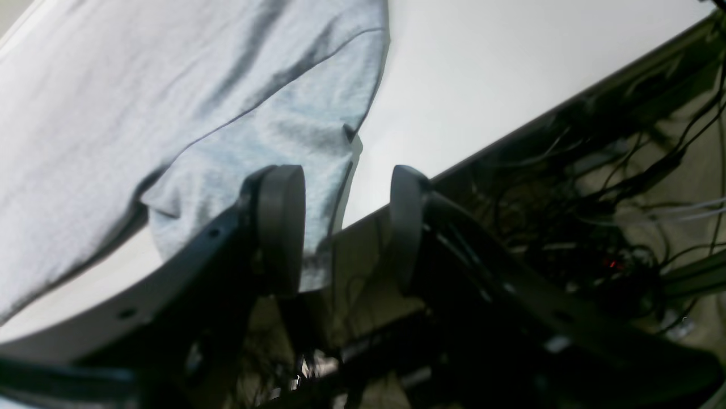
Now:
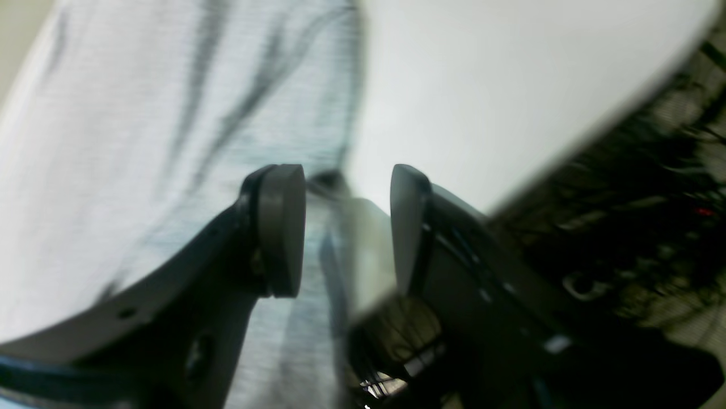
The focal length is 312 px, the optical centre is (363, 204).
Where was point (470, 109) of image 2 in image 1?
[460, 113]
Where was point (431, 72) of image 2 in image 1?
[441, 85]
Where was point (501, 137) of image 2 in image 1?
[474, 134]
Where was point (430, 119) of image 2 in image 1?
[433, 113]
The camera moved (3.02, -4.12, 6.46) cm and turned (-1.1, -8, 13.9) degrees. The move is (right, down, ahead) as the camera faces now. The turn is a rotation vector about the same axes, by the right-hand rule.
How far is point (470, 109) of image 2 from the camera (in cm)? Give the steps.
Same point in image 1: (460, 113)
Lens distortion: small
Corrected for the turn = (460, 113) rotated by (1.1, 8, -13.9) degrees = (483, 74)
Shift in y = 74 − 109 = -35 px
Pixels from centre = 74 − 204 = -130 px
Depth = (focal length × move down − pixels from centre × move ahead) / shift = (312 × (-4.12) − (-130) × 6.46) / (-35) = (-1285.44 − (-839.8)) / (-35) = -445.64 / (-35) = 12.7 cm
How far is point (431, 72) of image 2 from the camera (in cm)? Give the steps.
Same point in image 1: (441, 85)
Lens distortion: small
Corrected for the turn = (441, 85) rotated by (1.1, 8, -13.9) degrees = (456, 52)
Shift in x = 456 − 431 = 25 px
Pixels from centre = 456 − 363 = 93 px
Depth = (focal length × move right − pixels from centre × move ahead) / shift = (312 × 3.02 − 93 × 6.46) / 25 = (942.24 − 600.78) / 25 = 341.46 / 25 = 13.7 cm
